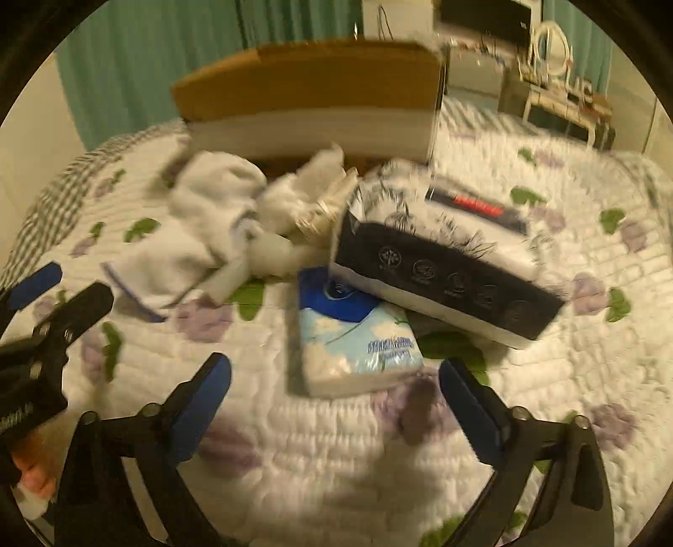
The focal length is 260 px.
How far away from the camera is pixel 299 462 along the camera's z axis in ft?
0.346

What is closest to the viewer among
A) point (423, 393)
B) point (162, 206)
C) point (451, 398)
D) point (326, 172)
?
point (451, 398)

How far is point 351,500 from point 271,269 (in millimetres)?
142

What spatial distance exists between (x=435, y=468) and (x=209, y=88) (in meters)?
0.286

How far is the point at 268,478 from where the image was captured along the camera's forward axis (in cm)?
10.1

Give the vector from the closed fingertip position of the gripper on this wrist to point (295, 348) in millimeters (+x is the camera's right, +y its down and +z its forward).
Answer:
(-23, -1, 6)

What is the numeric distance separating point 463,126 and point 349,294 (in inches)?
12.19

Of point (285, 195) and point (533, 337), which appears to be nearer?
point (533, 337)

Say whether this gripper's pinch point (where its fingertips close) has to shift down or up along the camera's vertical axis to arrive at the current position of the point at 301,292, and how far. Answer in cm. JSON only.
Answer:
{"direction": "up", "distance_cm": 3.1}

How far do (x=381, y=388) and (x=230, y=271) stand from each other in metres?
0.116

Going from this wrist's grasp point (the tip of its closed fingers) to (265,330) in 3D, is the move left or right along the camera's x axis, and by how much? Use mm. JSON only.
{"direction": "left", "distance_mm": 42}

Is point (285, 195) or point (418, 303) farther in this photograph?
point (285, 195)

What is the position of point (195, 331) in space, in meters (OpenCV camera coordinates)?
(-0.088, 0.031, 0.145)

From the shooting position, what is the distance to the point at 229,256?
6.45 inches

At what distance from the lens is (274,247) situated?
0.160 m

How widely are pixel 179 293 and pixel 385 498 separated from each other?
0.590 ft

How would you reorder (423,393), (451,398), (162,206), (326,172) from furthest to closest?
(162,206)
(326,172)
(423,393)
(451,398)

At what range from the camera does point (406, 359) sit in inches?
4.35

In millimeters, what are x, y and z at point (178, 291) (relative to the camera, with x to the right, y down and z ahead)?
(-110, 7, 158)

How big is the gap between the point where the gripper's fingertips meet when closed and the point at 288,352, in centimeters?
2.7

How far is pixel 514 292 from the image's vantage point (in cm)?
9.0

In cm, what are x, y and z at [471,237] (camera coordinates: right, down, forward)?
(5.6, -1.8, 9.5)

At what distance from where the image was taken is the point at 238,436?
112 mm

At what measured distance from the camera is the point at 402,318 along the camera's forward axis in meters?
0.125

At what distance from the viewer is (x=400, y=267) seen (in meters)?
0.110

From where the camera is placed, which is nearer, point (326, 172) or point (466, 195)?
point (466, 195)

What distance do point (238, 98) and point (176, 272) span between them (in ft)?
0.446
